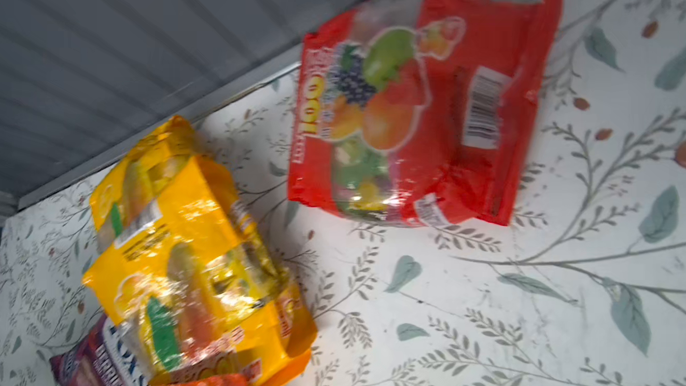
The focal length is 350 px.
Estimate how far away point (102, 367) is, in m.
0.360
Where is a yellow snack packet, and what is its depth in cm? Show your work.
Location: (185, 280)
Edge pixels: (137, 338), (266, 250)
Size in the image = √((266 - 137)² + (338 - 250)²) = 156 px
Real size ≈ 12.1 cm
Distance = focal length · real size / size in the image = 350 · 12.1 / 156 = 27.1 cm
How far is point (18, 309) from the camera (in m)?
0.548
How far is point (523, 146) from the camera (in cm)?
21.4
